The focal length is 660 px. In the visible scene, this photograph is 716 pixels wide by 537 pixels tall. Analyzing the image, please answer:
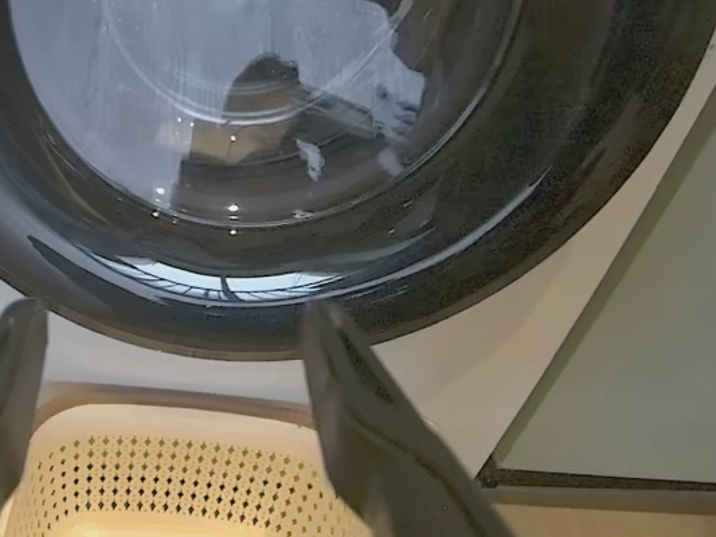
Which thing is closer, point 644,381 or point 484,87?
point 484,87

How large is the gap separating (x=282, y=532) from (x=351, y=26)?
0.44m

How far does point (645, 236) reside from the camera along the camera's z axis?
518mm

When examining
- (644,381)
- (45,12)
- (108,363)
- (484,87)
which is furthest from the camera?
(644,381)

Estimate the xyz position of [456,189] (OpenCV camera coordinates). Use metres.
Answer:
(0.058, -0.049, 0.434)

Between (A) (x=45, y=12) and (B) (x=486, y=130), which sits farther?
(B) (x=486, y=130)

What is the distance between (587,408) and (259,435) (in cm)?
27.9

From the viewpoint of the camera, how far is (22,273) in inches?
15.77

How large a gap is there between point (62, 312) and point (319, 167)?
0.661ft

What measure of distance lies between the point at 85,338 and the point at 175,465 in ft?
0.49

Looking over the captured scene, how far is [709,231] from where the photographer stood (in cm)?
52.6

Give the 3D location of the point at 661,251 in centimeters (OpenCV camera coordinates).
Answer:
(20.7, -1.3, 52.9)

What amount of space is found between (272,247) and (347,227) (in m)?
0.05

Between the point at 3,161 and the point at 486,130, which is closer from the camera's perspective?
the point at 3,161

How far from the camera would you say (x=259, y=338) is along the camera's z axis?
461 millimetres

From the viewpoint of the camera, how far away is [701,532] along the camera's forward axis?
0.80 meters

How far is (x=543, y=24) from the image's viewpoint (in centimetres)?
37.9

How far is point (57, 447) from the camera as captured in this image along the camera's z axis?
1.668 feet

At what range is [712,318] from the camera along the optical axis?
1.920ft

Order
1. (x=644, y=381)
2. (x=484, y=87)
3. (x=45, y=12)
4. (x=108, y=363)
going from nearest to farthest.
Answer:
1. (x=45, y=12)
2. (x=484, y=87)
3. (x=108, y=363)
4. (x=644, y=381)

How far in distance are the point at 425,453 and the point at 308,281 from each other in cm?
38.1

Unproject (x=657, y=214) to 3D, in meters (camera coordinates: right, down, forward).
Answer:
(0.197, -0.038, 0.507)

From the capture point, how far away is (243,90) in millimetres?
404
